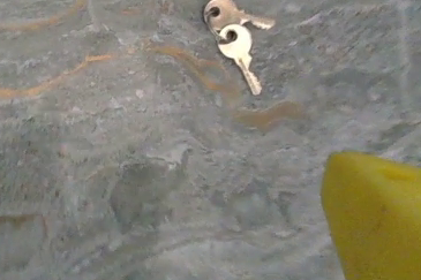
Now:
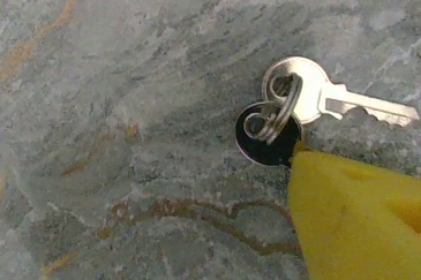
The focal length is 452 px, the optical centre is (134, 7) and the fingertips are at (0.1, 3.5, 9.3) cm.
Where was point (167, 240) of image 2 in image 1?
[163, 66]
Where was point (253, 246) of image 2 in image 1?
[204, 83]
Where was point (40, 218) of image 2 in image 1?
[96, 30]
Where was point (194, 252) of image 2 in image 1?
[175, 77]
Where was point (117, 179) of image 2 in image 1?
[147, 26]
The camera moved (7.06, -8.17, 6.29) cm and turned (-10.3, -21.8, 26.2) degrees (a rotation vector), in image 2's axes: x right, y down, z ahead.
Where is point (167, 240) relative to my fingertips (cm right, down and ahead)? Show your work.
In image 1: (163, 66)
Lens distortion: small
Without the rotation = (163, 66) rotated by (10.3, 21.8, -26.2) degrees = (350, -75)
Parallax in y = -75 - 240 = -315 px
Pixels from centre = -75 - 7 = -82 px
Depth = (focal length * move down - pixels from centre * move ahead) / parallax = (452 * (-8.17) - (-82) * 6.29) / (-315) = (-3692.84 - (-515.78)) / (-315) = -3177.06 / (-315) = 10.1 cm
Right of the camera = (x - centre x) * depth / focal length = (167 - 134) * 10.1 / 452 = 0.7 cm
Down from the camera = (y - centre y) * depth / focal length = (240 - 7) * 10.1 / 452 = 5.2 cm
From the fingertips = (right, down, depth) - fingertips = (0.7, 5.2, 10.1) - (0.1, 3.5, 9.3) = (0.6, 1.7, 0.8) cm
Between the fingers? no
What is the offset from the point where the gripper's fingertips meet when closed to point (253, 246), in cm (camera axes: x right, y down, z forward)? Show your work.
In image 1: (204, 83)
Lens distortion: small
Without the rotation = (204, 83) rotated by (10.3, 21.8, -26.2) degrees = (406, -79)
Parallax in y = -79 - 246 = -325 px
Pixels from centre = -79 - 7 = -86 px
Depth = (focal length * move down - pixels from centre * move ahead) / parallax = (452 * (-8.17) - (-86) * 6.29) / (-325) = (-3692.84 - (-540.94)) / (-325) = -3151.9 / (-325) = 9.7 cm
Right of the camera = (x - centre x) * depth / focal length = (253 - 134) * 9.7 / 452 = 2.6 cm
Down from the camera = (y - centre y) * depth / focal length = (246 - 7) * 9.7 / 452 = 5.1 cm
From the fingertips = (right, down, depth) - fingertips = (2.6, 5.1, 9.7) - (0.1, 3.5, 9.3) = (2.5, 1.6, 0.4) cm
Between the fingers? maybe
